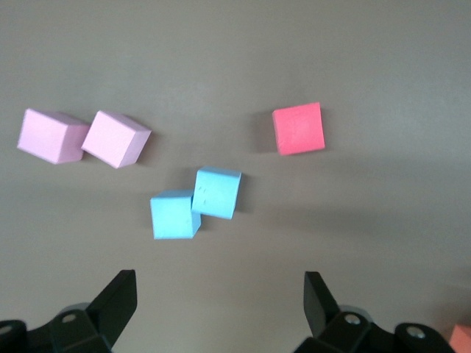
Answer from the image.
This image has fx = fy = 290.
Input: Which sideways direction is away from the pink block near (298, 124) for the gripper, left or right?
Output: left
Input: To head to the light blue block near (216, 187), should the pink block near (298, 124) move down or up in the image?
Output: down
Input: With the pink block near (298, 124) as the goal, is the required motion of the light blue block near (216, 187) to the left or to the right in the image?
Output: right
